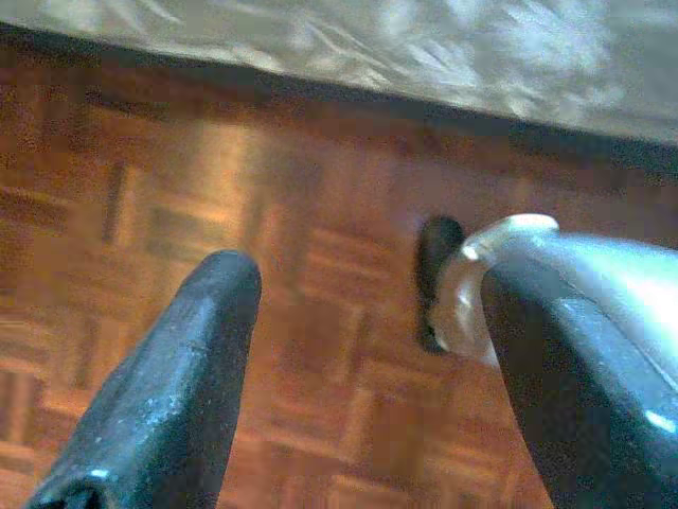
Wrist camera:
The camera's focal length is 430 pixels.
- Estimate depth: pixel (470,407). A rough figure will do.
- The depth is 70 cm.
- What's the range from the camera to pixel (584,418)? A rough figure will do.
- That's 6 cm.
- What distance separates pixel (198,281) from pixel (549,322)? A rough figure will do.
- 6 cm or so.
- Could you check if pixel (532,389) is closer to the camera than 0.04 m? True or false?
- False.
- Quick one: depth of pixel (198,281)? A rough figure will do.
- 8 cm or so.
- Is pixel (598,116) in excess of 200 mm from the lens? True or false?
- True.
